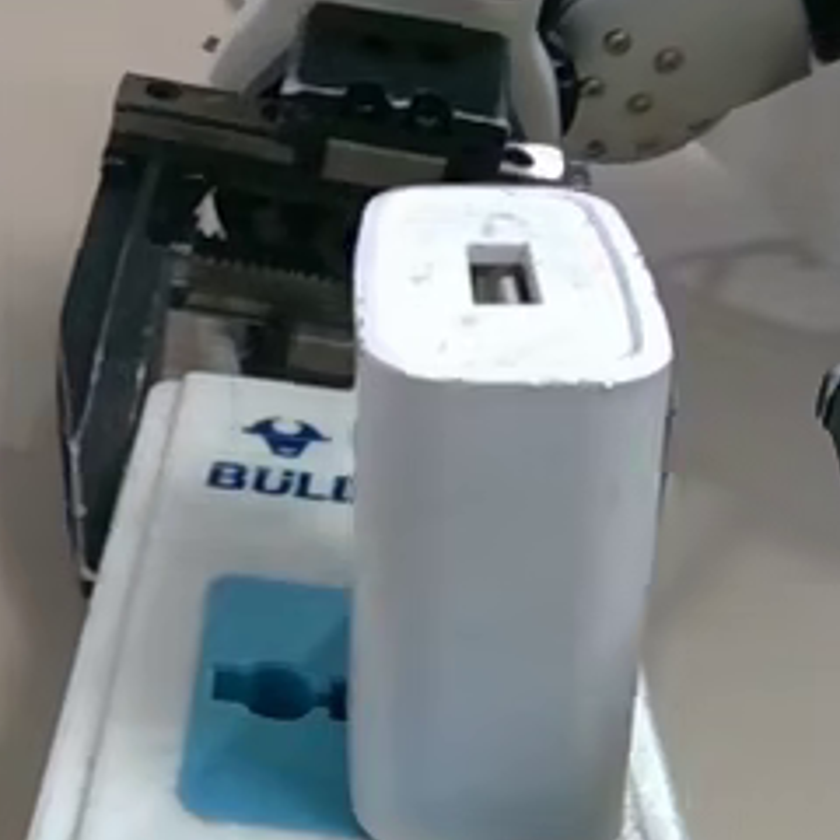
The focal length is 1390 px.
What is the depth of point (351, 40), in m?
0.230
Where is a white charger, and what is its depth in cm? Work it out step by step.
Pixel: (505, 512)
Endpoints: (356, 520), (657, 522)
Size in pixels = sqrt((657 - 356)^2 + (522 - 520)^2) = 301 px
Real size: about 2.5 cm
Distance from the camera = focal length * real size / size in pixels = 1390 * 2.5 / 301 = 11.5 cm
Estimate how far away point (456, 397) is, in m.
0.108
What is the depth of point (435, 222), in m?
0.131
